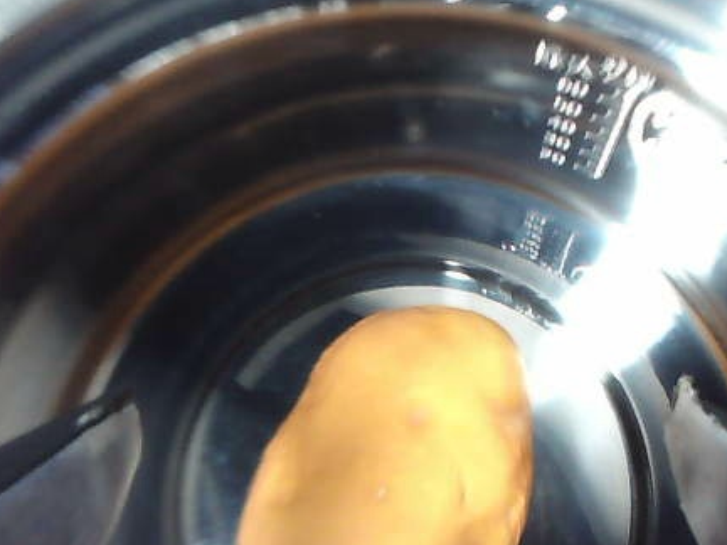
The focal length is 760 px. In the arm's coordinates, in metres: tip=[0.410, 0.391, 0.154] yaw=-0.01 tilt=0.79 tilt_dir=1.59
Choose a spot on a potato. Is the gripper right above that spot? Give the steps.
Potato: pixel (389, 490)
Where the gripper would land: (405, 434)
Error right in the image ≈ -0.003 m
Error up in the image ≈ -0.011 m
Image right, in the arm's axes = (cos(yaw), sin(yaw)) = (cos(-0.01), sin(-0.01)) = (1.000, -0.010)
Image up, in the arm's axes = (-sin(yaw), cos(yaw)) = (0.010, 1.000)
Move = error right × image right + error up × image up = -0.003 × (1.000, -0.010) + (-0.011) × (0.010, 1.000) = (-0.003, -0.011) m
Goal = tip + move = (0.410, 0.391) + (-0.003, -0.011) = (0.407, 0.380) m
Distance to move = √((-0.003)² + (-0.011)²) = 0.011 m
Lined up (within 0.02 m)? 0.011 < 0.02, so yes
